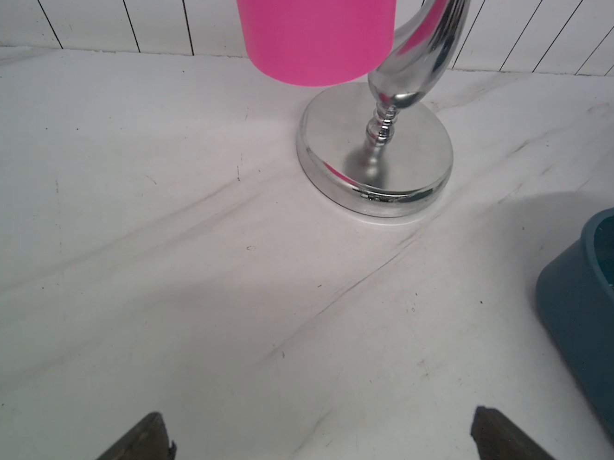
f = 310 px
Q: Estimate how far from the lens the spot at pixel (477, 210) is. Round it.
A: From the viewpoint of this photo, the spot at pixel (477, 210) is 0.28 m away.
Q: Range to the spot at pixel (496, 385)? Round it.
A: The range from the camera to the spot at pixel (496, 385) is 0.20 m.
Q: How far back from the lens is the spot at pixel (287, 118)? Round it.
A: By my estimate, the spot at pixel (287, 118) is 0.31 m from the camera.
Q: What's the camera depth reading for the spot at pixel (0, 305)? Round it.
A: The camera sees the spot at pixel (0, 305) at a depth of 0.19 m.
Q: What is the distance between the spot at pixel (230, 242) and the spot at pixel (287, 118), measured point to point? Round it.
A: Measured point to point, the spot at pixel (230, 242) and the spot at pixel (287, 118) are 0.14 m apart.
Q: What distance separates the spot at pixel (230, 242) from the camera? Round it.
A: The camera is separated from the spot at pixel (230, 242) by 0.23 m.
